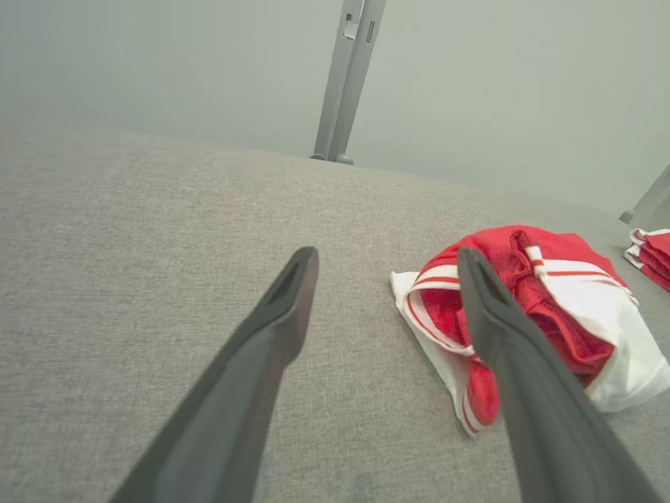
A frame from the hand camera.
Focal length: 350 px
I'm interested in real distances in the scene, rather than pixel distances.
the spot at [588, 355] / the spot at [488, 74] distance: 678 mm
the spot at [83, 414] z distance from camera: 166 mm
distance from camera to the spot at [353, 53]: 622 mm
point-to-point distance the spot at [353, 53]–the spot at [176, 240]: 530 mm
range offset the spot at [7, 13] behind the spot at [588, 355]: 351 mm
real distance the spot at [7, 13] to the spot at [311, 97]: 466 mm
